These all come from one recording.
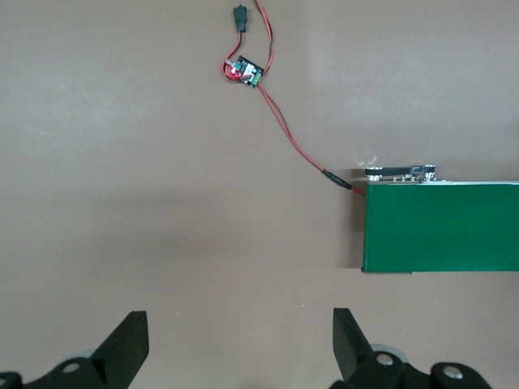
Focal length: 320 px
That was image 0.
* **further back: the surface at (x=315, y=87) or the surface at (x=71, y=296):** The surface at (x=71, y=296).
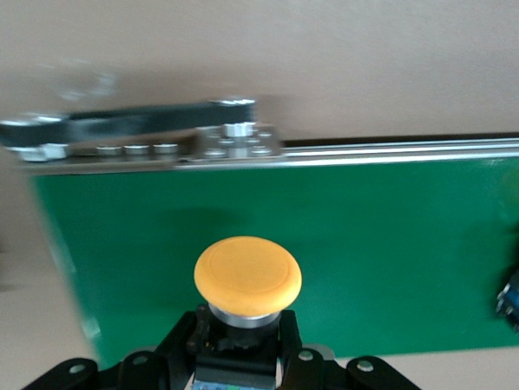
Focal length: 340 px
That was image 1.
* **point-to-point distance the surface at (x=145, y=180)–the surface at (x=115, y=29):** 10 centimeters.
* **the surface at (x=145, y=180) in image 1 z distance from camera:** 17 centimeters.
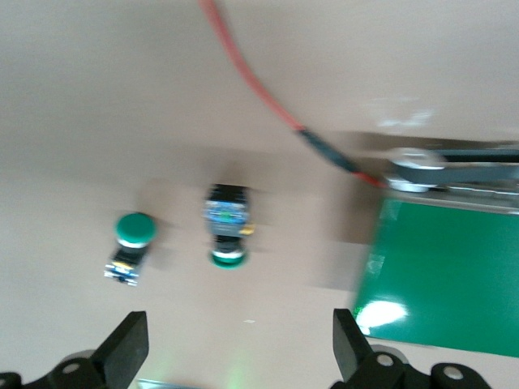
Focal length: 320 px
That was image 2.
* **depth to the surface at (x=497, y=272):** 23 centimeters.
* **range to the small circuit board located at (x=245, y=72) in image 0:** 53 centimeters.
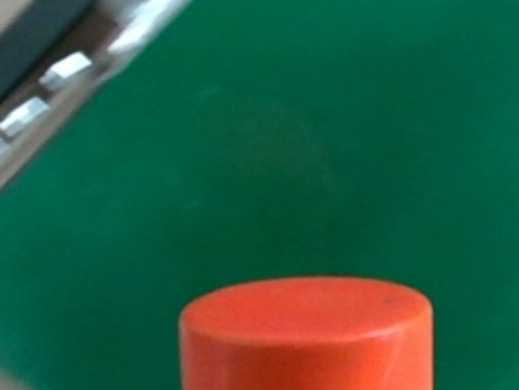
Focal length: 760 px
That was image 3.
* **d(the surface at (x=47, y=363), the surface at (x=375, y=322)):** 11 centimeters.
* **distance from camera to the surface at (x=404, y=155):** 19 centimeters.
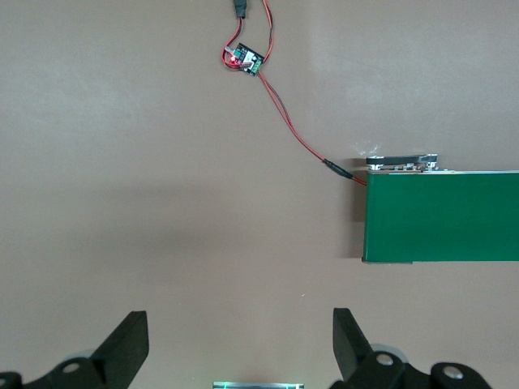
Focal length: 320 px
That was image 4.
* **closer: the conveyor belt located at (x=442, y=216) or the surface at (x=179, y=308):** The conveyor belt located at (x=442, y=216).
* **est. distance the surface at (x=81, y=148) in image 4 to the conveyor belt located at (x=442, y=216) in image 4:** 64 centimeters.
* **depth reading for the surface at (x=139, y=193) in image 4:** 59 centimeters.
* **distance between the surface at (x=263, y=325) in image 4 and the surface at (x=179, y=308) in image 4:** 17 centimeters.
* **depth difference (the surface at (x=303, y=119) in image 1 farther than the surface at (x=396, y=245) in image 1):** 4 centimeters.
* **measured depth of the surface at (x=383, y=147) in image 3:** 19 centimeters.
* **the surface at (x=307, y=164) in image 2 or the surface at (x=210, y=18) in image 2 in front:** The surface at (x=210, y=18) in image 2.
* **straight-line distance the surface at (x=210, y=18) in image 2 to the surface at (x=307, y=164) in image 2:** 13 centimeters.
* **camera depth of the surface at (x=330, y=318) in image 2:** 38 centimeters.
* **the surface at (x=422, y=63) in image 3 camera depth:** 18 centimeters.
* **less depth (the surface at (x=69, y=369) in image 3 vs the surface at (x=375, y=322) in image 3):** The surface at (x=375, y=322) in image 3.
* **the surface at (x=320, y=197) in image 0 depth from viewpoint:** 58 centimeters.
